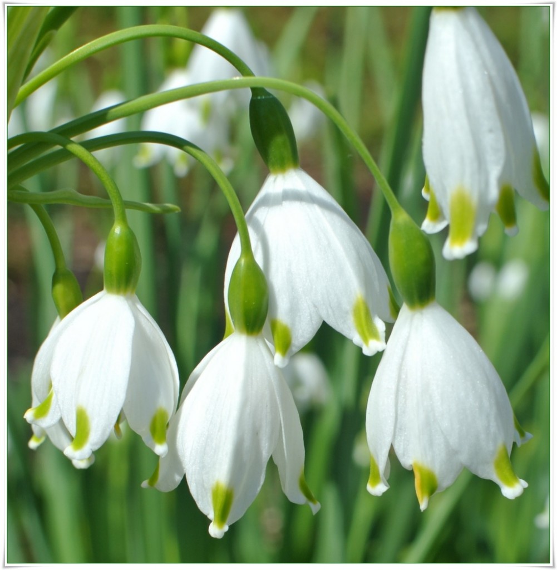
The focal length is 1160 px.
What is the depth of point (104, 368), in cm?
10.5
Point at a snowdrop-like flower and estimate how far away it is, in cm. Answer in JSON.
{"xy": [475, 132], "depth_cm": 10.1}
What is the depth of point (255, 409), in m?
0.106
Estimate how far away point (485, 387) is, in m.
0.107
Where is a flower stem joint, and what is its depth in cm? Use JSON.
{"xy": [412, 261], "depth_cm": 10.6}
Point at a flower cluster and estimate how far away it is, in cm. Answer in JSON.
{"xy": [304, 295], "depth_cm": 10.8}
